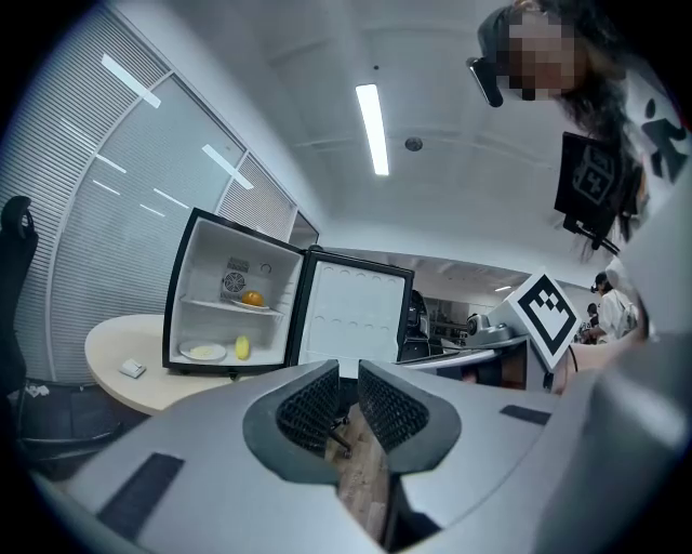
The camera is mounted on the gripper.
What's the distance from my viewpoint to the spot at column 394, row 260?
3.13 m
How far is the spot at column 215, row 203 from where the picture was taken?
1.16 m
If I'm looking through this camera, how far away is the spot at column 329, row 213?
3.20 m
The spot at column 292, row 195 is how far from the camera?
2.14 m
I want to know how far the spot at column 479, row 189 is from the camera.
1.99 m
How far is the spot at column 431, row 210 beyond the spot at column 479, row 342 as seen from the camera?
2.44 m
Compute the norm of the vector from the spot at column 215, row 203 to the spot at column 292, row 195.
1.18 m
